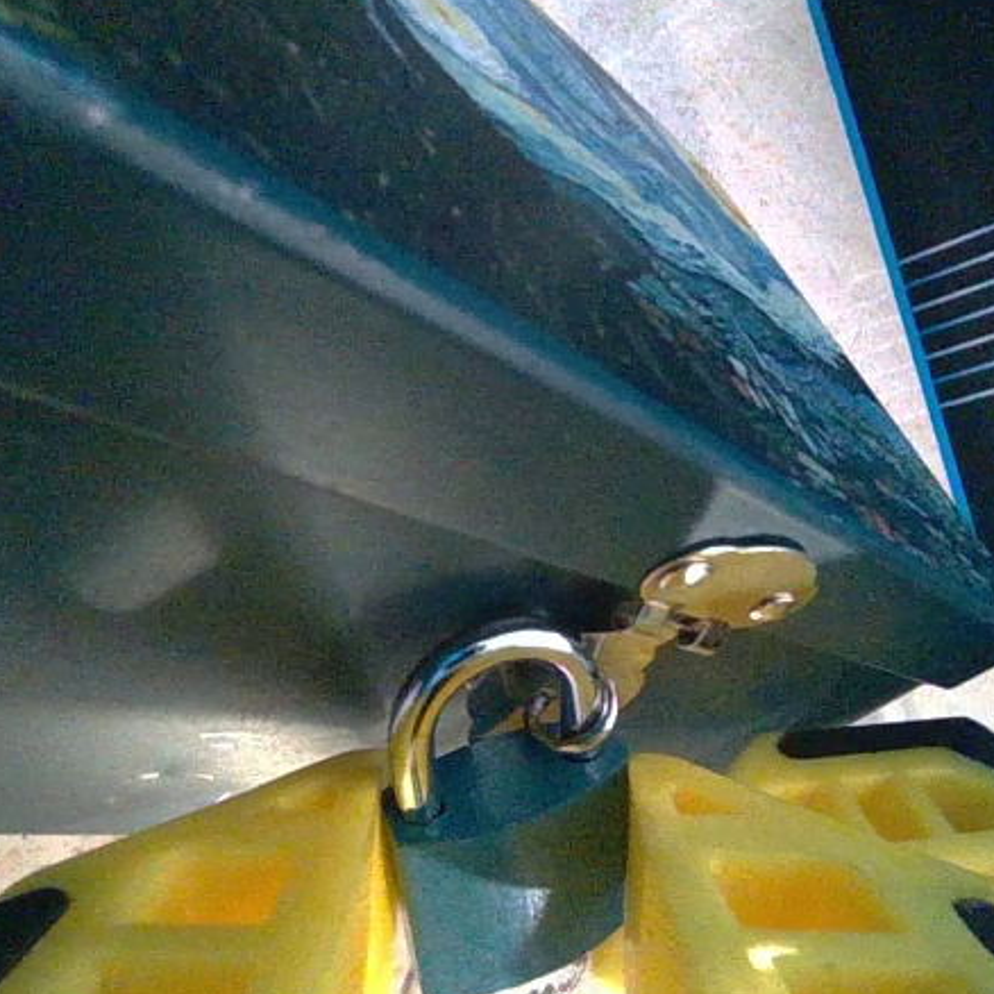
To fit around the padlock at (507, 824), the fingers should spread 2.2 cm.
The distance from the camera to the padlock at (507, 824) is 7.8 cm.
